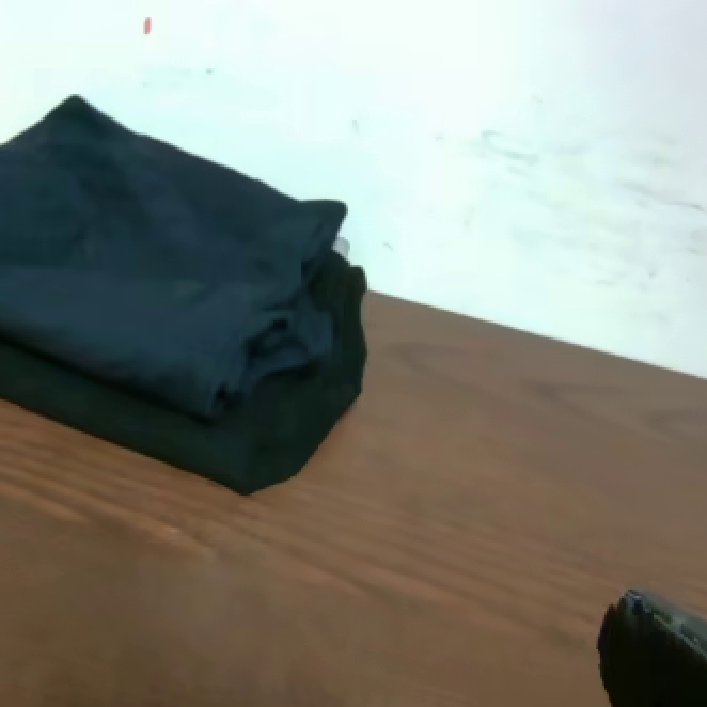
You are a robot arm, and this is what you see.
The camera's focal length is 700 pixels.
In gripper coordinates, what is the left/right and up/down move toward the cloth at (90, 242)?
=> Left by 4.6 in, then down by 1.5 in
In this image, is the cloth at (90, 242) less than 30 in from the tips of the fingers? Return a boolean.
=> True
